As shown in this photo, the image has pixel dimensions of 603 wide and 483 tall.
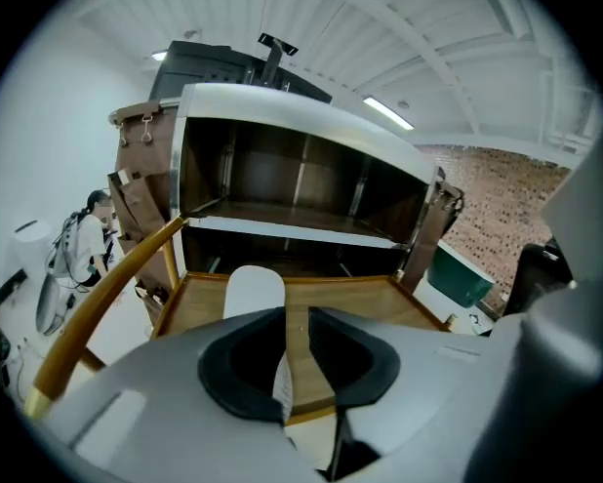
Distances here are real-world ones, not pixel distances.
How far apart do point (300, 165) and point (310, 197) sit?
0.173 m

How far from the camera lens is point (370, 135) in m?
0.289

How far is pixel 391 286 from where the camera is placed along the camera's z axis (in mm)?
451

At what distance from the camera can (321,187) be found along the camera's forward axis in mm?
747

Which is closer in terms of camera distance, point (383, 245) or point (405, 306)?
point (405, 306)

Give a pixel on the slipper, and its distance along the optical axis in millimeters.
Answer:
(255, 289), 287 millimeters

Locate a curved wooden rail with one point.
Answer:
[104, 293]

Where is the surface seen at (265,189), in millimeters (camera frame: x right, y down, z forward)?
(-177, -258, 697)

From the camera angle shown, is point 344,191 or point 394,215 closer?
point 394,215

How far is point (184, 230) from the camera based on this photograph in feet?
1.046

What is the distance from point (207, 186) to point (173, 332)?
451mm

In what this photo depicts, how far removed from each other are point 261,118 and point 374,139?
0.262 meters

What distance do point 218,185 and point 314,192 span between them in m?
0.471

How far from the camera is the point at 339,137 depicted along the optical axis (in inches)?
11.11

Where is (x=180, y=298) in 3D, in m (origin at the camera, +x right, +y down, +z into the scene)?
(-0.250, 0.118, 0.242)

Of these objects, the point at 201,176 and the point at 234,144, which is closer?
the point at 201,176

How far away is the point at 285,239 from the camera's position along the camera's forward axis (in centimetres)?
84.4

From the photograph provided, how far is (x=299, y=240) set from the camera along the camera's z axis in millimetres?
871

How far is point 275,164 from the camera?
0.657m
